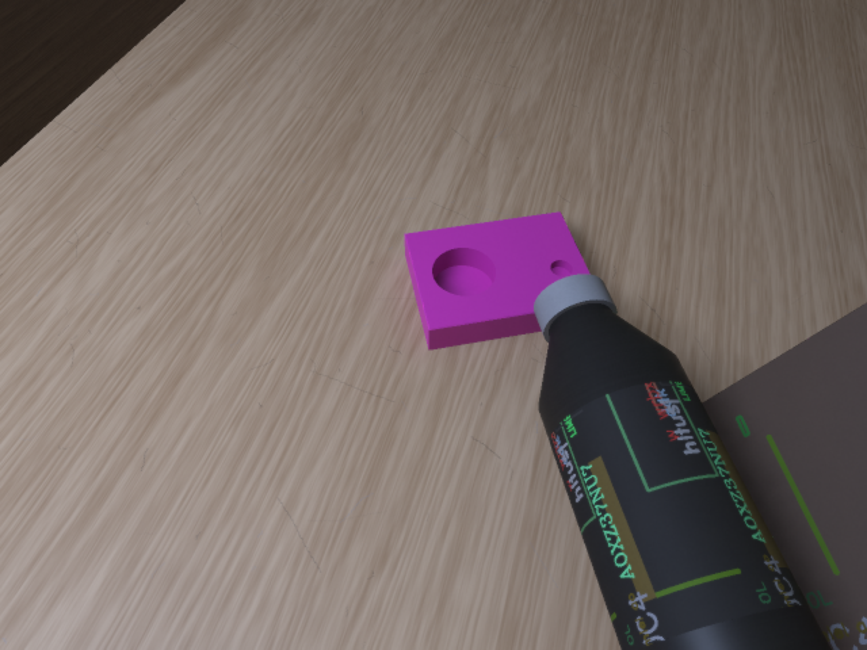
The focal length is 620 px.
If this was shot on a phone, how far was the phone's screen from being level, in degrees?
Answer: around 37 degrees
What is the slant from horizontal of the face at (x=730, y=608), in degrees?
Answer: around 11 degrees
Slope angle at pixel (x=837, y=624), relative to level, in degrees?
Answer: around 60 degrees
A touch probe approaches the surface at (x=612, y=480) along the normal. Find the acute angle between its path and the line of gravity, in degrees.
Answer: around 45 degrees
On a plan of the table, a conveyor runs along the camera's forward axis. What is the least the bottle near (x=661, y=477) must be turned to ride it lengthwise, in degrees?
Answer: around 12 degrees
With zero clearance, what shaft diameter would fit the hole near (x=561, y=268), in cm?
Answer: around 1.0 cm
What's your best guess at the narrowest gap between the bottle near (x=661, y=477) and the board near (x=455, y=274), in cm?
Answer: around 0.4 cm
